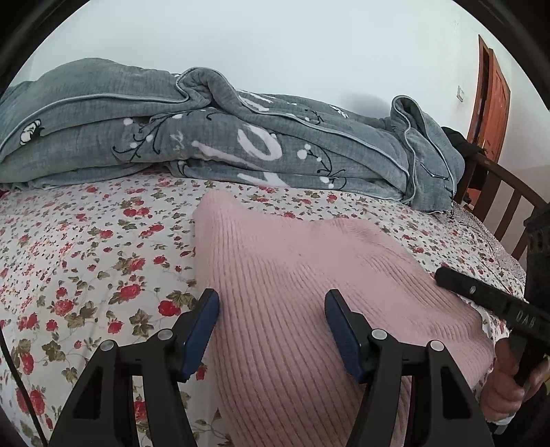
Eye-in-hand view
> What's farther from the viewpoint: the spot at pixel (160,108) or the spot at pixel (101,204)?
The spot at pixel (160,108)
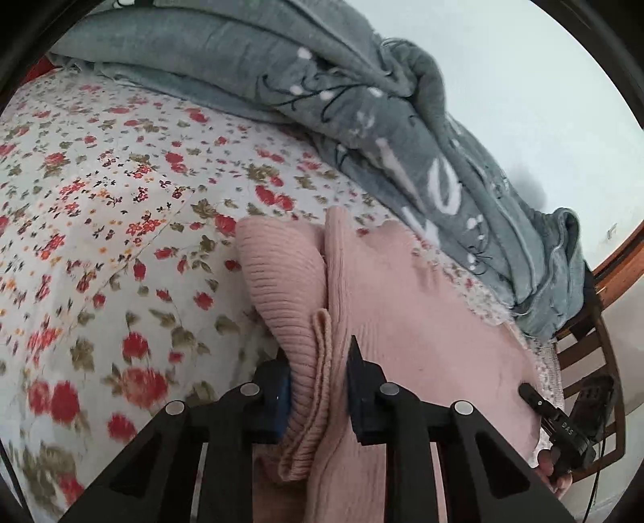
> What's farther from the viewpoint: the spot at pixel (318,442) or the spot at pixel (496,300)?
The spot at pixel (496,300)
